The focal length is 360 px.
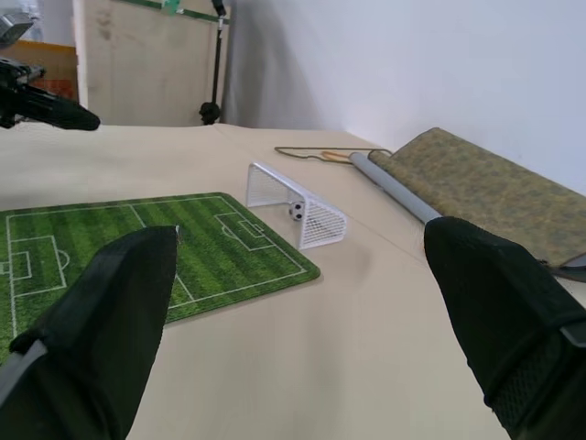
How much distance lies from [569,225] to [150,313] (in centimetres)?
49.0

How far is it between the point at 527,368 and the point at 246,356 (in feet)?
0.60

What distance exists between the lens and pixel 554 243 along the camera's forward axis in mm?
398

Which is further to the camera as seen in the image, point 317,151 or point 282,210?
point 317,151

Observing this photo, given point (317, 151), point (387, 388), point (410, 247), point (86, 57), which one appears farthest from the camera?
point (86, 57)

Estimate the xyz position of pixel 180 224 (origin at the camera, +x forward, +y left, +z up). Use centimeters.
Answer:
(36.0, 10.6, -0.5)

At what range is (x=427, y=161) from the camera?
0.63 metres

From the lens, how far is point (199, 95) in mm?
1218

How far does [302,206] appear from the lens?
1.116ft

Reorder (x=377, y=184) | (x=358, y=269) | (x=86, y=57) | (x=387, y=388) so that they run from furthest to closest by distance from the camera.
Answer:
(x=86, y=57)
(x=377, y=184)
(x=358, y=269)
(x=387, y=388)

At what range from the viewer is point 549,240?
1.325 ft

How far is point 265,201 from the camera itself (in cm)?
44.2

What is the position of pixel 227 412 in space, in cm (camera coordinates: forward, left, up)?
(18.4, 3.1, -10.0)

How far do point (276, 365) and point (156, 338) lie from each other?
0.15 metres

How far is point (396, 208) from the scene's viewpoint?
509mm

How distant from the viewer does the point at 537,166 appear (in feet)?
2.01

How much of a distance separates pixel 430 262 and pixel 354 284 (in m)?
0.22

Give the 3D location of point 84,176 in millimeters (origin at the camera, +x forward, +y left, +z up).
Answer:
(427, 241, 51)

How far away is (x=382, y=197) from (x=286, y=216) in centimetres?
19.1

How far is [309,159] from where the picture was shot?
2.173 ft

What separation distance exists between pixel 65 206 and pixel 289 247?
22.5cm

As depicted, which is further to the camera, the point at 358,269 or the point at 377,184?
the point at 377,184

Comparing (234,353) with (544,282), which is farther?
(234,353)
